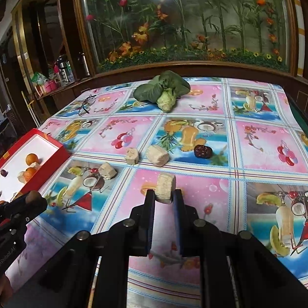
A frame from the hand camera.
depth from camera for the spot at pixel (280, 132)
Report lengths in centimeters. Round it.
~21 centimeters
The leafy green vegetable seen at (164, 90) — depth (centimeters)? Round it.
~31 centimeters
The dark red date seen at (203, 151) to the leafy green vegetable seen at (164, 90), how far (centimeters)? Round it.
~18 centimeters
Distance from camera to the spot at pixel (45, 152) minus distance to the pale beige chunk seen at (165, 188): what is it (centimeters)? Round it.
~18 centimeters
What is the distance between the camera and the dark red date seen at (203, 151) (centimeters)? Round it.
~19 centimeters
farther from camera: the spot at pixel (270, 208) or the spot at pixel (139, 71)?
The spot at pixel (139, 71)
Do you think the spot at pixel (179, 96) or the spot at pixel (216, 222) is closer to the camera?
The spot at pixel (216, 222)
